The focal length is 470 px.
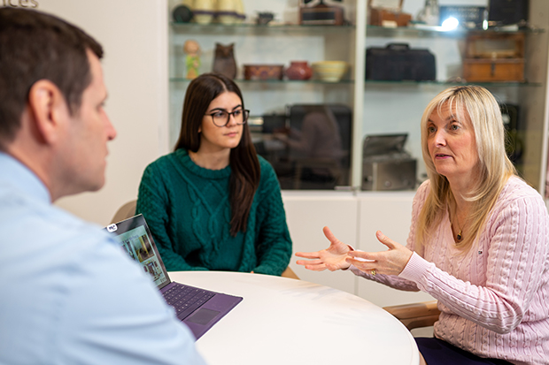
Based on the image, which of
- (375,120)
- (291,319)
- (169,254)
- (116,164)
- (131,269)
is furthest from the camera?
(375,120)

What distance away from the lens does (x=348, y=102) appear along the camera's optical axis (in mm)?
2893

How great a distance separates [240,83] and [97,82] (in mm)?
2328

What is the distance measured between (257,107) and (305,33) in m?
0.56

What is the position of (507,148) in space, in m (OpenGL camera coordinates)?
(0.76, 0.11, -1.54)

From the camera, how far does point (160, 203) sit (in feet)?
6.22

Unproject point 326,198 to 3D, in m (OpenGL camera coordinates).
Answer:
(0.30, -0.09, -2.76)

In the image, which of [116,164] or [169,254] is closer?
[169,254]

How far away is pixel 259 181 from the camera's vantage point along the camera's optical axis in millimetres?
2027

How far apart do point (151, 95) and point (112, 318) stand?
2205 millimetres

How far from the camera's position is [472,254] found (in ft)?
4.49

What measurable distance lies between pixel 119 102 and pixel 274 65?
939mm

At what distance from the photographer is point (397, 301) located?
283cm

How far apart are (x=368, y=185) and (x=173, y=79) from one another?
4.35 feet

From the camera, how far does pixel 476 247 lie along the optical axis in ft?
4.46

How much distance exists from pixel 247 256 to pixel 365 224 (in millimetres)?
1033

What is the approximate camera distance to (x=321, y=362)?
0.99 m

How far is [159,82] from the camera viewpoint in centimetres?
256

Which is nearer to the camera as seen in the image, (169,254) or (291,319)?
(291,319)

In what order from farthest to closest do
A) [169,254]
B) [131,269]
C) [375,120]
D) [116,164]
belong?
[375,120] → [116,164] → [169,254] → [131,269]

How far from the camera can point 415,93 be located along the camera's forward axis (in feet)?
10.0

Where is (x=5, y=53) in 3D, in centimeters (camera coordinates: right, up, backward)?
(-31, 15, -54)

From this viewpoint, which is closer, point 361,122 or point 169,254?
point 169,254
